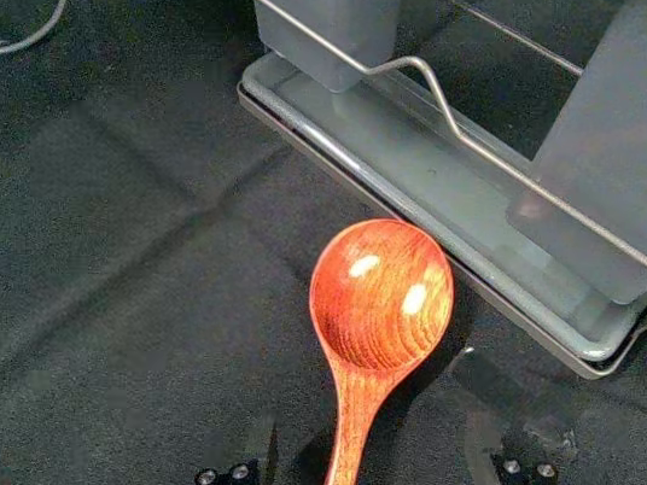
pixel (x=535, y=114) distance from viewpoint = 28.1 centimeters
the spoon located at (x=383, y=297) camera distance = 20.7 centimeters
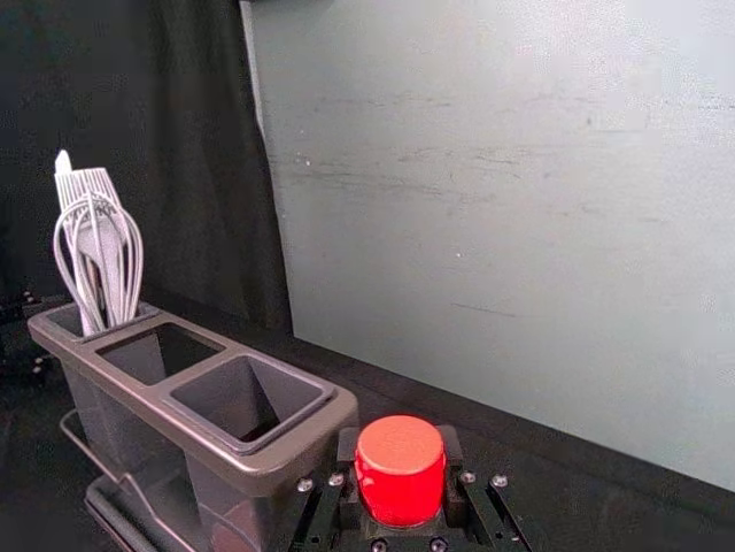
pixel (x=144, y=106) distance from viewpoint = 79.9 centimeters
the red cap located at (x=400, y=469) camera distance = 12.5 centimeters
